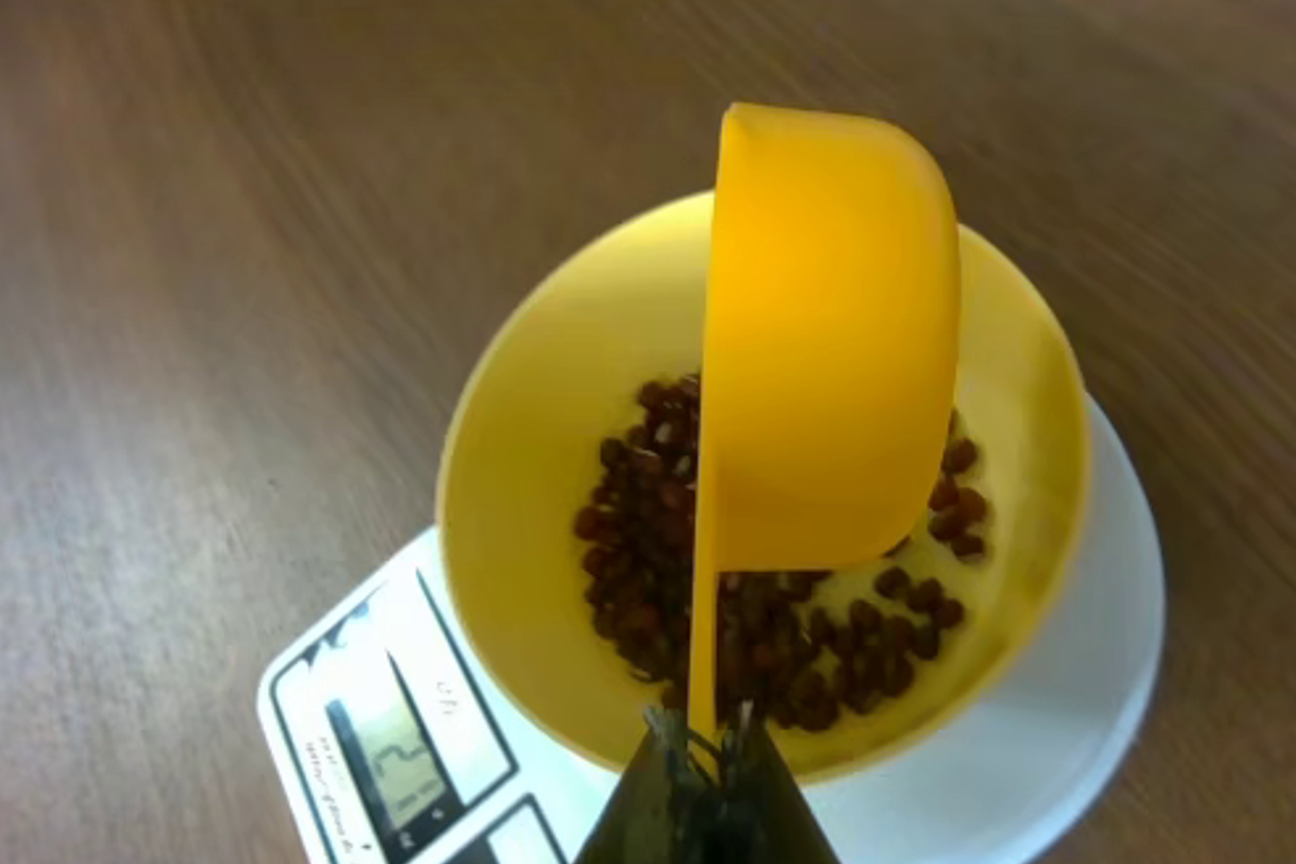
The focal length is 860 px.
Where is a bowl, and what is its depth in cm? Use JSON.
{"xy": [601, 330], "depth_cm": 19.3}
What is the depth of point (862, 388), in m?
0.11
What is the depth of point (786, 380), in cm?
10.6
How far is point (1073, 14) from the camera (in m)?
0.29
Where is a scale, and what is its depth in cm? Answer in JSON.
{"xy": [443, 802], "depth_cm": 20.7}
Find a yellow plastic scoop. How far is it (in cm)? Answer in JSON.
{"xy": [836, 283], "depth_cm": 10.8}
